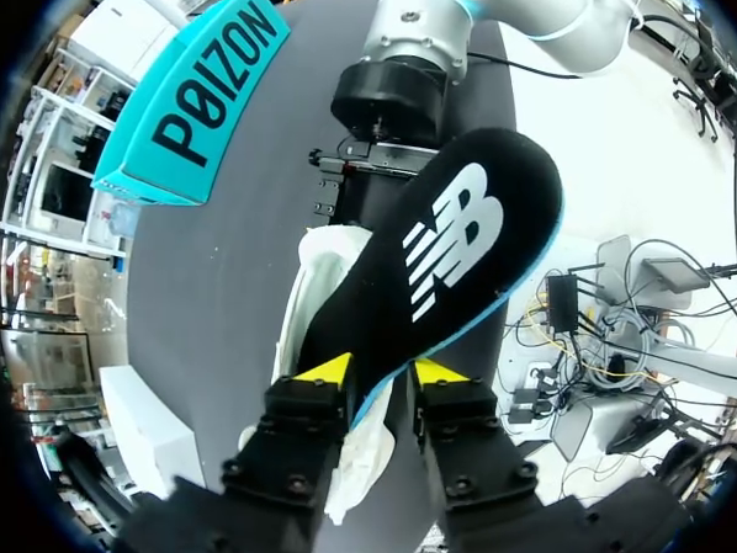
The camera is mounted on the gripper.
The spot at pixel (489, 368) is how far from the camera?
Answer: Approx. 21.0 centimeters.
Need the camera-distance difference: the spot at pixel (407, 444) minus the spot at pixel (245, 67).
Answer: Approx. -6.3 centimeters.
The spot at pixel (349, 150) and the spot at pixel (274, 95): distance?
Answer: Approx. 24.4 centimeters.
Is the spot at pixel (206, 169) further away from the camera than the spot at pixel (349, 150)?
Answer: Yes.
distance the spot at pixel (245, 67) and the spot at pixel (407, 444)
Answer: Approx. 57.4 centimeters.
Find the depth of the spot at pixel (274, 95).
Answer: Approx. 31.0 centimeters.
